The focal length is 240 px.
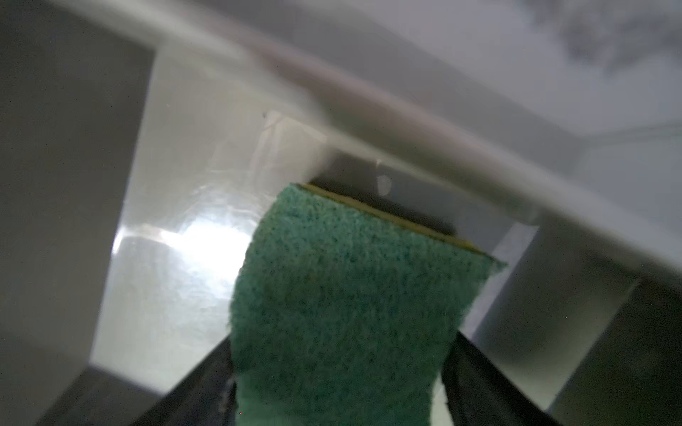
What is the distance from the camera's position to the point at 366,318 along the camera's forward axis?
0.068m

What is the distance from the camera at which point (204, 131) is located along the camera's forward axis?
83mm

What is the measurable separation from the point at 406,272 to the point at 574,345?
8.6cm

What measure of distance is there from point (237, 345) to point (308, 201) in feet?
0.146

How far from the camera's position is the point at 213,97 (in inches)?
3.18

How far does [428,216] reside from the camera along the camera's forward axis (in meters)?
0.087

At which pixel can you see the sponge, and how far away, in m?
[351, 276], 0.067 m

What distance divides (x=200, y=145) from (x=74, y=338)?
8.3 cm

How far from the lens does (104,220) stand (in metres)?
0.083

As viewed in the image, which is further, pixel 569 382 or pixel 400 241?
pixel 569 382

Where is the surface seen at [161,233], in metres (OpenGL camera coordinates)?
(-0.068, -0.009, -0.090)

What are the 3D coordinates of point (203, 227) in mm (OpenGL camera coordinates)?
(-52, -7, -89)

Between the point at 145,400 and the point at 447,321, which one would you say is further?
the point at 145,400

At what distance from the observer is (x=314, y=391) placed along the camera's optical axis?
0.233ft

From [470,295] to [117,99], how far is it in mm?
117

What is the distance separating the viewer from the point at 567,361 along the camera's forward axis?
0.095 meters

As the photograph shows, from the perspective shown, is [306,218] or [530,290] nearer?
[306,218]

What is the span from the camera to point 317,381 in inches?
2.78
